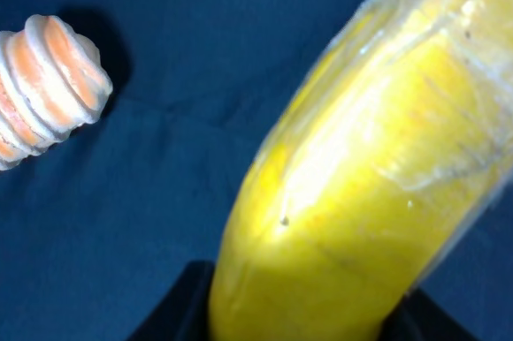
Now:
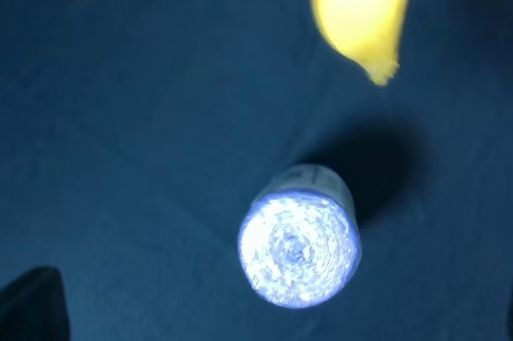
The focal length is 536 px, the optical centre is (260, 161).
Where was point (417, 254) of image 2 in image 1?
out of view
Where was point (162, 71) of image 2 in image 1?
[83, 310]
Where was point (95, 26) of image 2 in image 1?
out of view
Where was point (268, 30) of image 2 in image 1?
[200, 233]
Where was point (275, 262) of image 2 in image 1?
out of view
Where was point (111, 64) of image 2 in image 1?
[20, 316]
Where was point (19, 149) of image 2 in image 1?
out of view
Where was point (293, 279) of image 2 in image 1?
out of view
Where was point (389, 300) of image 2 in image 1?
out of view
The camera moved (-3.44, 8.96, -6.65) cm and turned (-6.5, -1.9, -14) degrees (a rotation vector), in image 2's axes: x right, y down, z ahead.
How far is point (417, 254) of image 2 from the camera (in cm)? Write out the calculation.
Match in image 1: out of view, so can't triangulate
Estimated depth ≈ 37.8 cm
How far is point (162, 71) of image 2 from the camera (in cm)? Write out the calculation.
Match in image 1: (83, 310)
Lens distortion: small
Corrected for the turn = (83, 310) rotated by (6.5, 1.9, 14) degrees = (83, 202)
Shift in y = 202 - 71 = 131 px
Pixels from centre = 202 - 161 = 41 px
Depth = (focal length × move down - pixels from centre × move ahead) / shift = (536 × 8.96 - 41 × (-6.65)) / 131 = (4802.56 - (-272.65)) / 131 = 5075.21 / 131 = 38.7 cm
